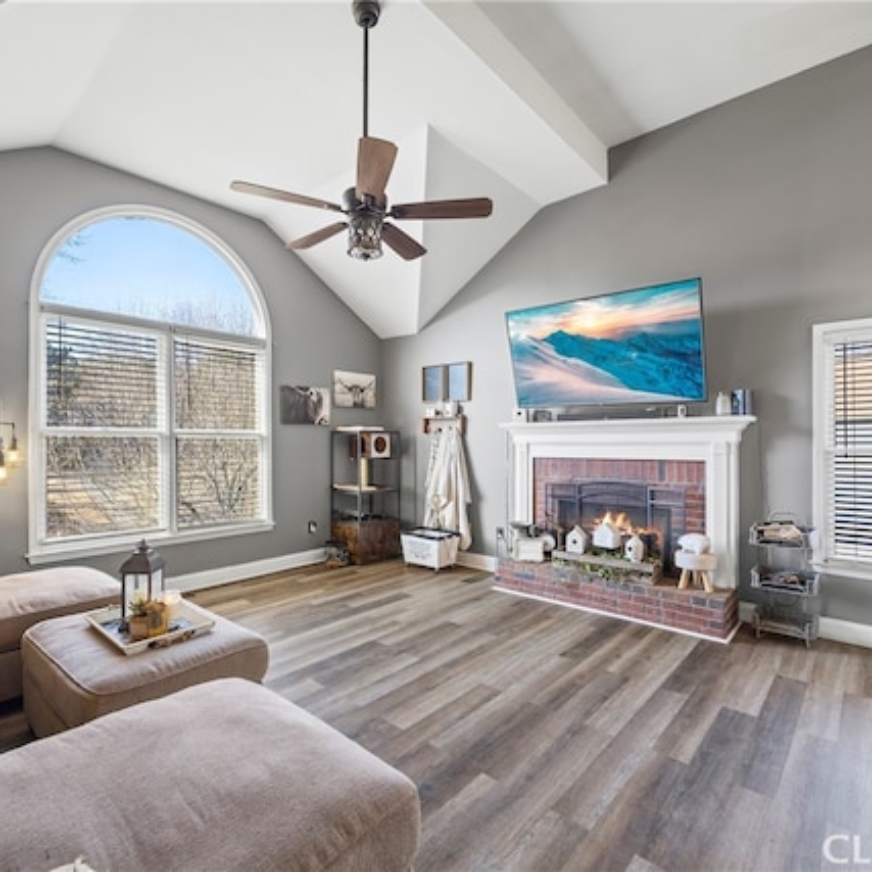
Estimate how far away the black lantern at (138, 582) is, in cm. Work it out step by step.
Endpoints: (145, 539), (124, 624)
Physical size ≈ 39.7 cm
Size in the image = √((145 − 124)² + (624 − 539)²) = 88 px
Focal length ≈ 520 px
Depth = focal length × physical size ÷ size in the image = 520 × 39.7 ÷ 88 = 234.6 cm
